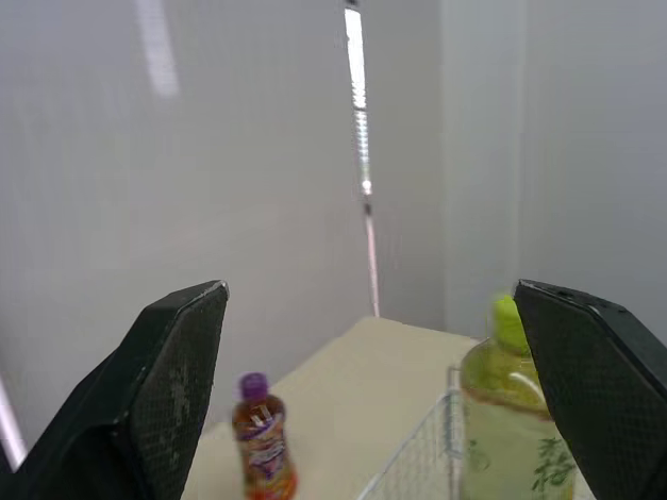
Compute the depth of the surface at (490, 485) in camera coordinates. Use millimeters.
216
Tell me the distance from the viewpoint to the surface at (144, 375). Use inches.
2.4
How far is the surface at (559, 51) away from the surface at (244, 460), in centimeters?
85.7
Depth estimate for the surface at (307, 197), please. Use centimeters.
85.9
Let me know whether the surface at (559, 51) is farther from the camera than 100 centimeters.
No
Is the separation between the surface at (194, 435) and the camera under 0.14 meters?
Yes
